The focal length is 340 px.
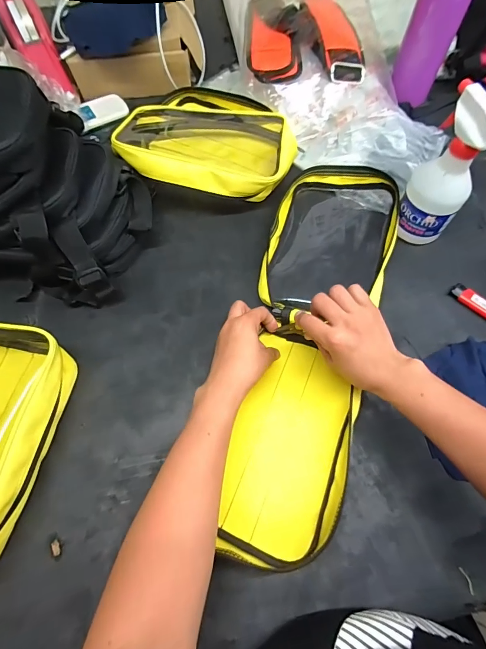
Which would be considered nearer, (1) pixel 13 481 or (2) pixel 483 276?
(1) pixel 13 481

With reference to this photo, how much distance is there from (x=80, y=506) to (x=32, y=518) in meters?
0.049

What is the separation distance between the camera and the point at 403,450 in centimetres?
39.0

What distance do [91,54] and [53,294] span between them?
423 millimetres

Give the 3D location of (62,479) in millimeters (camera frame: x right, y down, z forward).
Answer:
(-200, 172, 380)

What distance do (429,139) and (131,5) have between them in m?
0.512

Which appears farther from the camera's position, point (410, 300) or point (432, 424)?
point (410, 300)

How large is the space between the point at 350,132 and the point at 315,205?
13.3cm

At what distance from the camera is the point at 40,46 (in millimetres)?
573

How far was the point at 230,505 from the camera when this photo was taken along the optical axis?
0.364 metres

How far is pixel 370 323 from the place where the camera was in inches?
13.38

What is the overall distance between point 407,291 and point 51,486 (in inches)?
19.98

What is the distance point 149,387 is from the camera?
1.387ft

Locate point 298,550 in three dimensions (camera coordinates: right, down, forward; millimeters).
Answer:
(56, 227, 335)

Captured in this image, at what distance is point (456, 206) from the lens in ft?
1.457

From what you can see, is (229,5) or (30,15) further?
(229,5)

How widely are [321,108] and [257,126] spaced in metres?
0.113

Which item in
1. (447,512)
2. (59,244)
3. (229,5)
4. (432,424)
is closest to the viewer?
(432,424)

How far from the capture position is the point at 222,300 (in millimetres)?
480

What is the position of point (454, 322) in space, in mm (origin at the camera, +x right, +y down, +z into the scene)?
(289, -2, 454)

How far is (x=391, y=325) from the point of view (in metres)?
0.460

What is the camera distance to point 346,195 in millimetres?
544

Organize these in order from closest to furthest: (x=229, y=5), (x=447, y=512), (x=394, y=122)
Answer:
(x=447, y=512) → (x=394, y=122) → (x=229, y=5)
